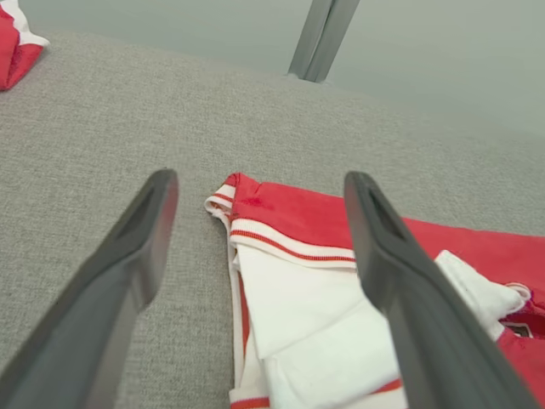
Give the 3D distance separating the surface at x=195, y=269 and the surface at x=31, y=214. [inches]
3.6 in.
Find the depth of the surface at x=426, y=226. [inches]
11.3 in.
How far away from the viewer does the surface at x=402, y=186 sit, in inches?
13.0 in.
Distance of the surface at x=167, y=88 from the lens, in inches?
13.4 in.
